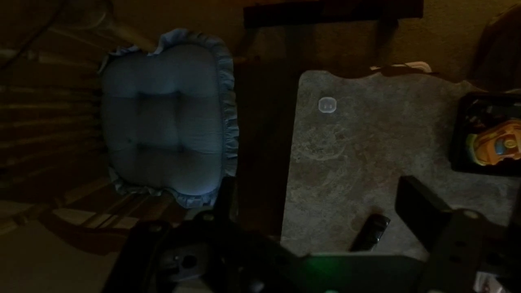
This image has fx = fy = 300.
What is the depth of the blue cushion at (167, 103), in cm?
84.3
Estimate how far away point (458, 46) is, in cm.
115.7
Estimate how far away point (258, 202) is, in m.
1.383
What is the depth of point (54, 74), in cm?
77.0
